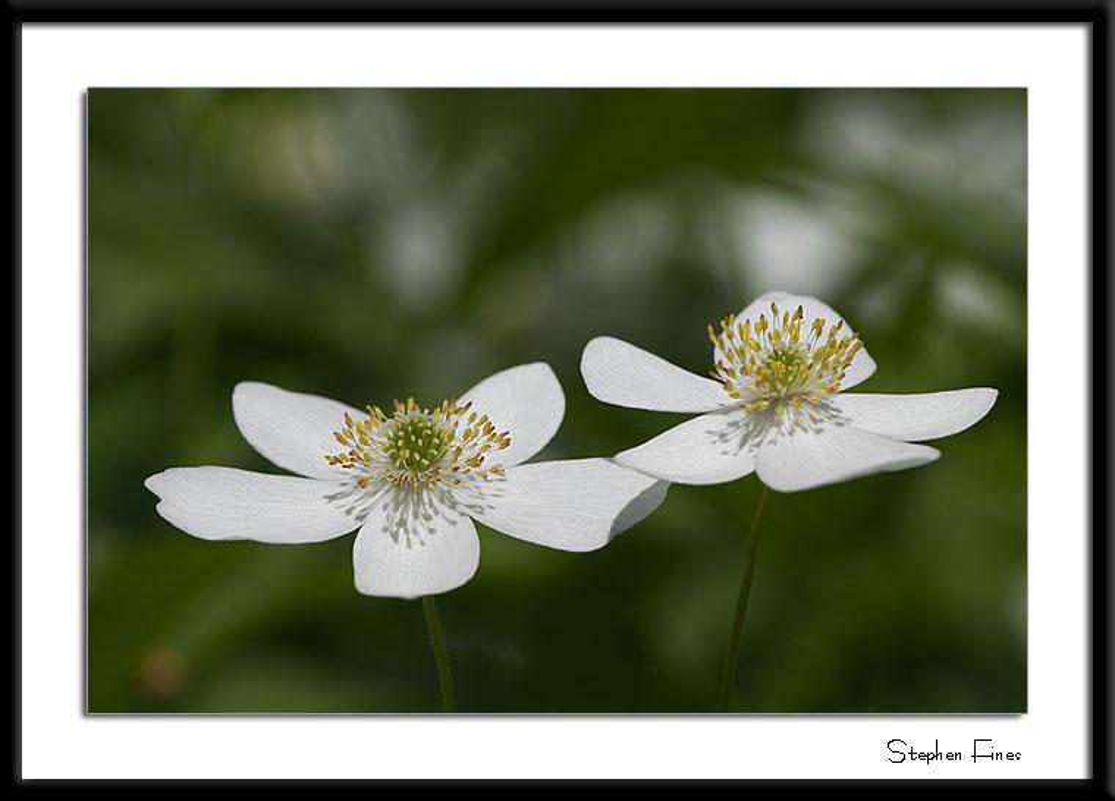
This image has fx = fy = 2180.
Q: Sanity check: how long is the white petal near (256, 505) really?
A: 1.9 cm
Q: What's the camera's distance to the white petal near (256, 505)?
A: 18.7 cm
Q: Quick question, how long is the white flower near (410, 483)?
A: 4.5 cm
